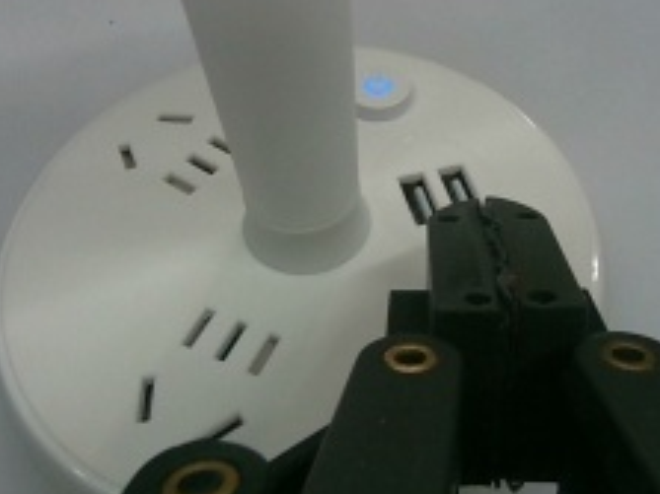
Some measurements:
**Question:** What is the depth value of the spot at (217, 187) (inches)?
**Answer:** 5in

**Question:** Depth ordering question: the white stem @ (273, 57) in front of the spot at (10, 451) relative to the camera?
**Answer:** Yes

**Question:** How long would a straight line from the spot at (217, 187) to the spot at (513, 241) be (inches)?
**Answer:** 3in

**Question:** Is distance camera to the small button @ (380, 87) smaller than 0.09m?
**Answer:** No

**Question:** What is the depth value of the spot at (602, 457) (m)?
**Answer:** 0.06m

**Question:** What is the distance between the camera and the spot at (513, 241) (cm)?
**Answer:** 9cm

